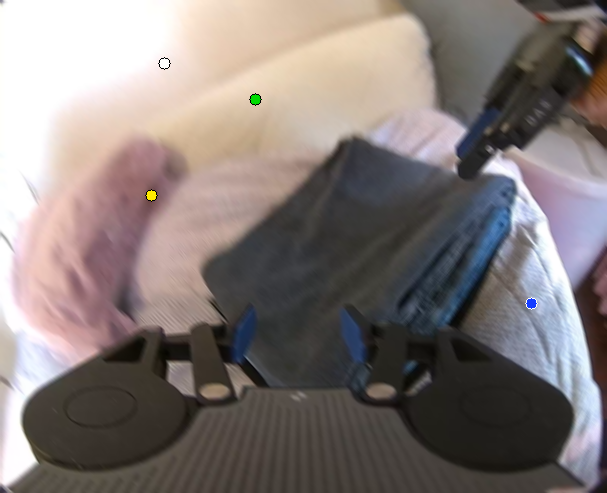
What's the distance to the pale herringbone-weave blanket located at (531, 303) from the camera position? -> 7.7 inches
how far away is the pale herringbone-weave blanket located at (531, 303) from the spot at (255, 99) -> 22.8 inches
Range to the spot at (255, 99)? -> 20.5 inches
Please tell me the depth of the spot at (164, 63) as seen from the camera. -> 21.9 inches
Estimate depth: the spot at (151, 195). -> 20.7 inches
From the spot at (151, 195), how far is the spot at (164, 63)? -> 14.8 inches
